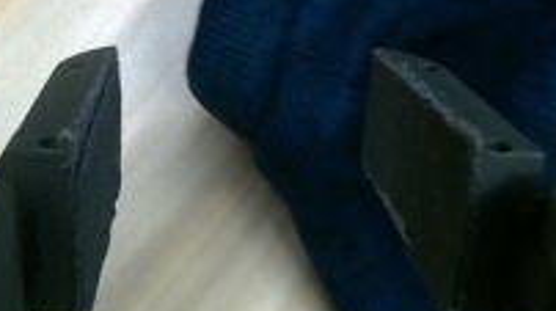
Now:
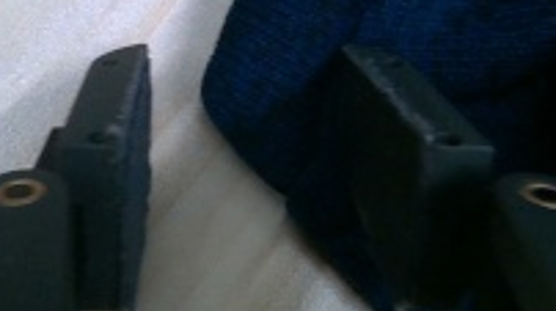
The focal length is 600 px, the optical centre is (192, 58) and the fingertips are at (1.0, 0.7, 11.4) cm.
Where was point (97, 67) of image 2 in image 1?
[62, 70]
